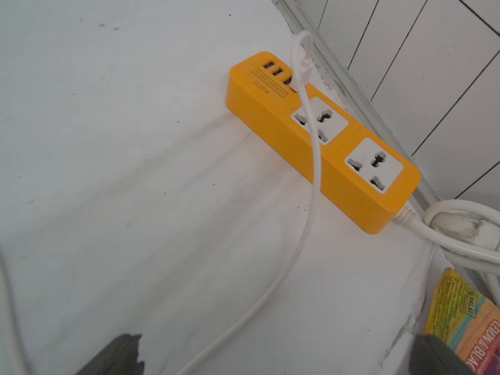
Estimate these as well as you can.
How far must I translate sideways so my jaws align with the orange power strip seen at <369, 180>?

right 6.1 centimetres

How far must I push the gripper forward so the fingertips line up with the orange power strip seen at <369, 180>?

12.7 centimetres

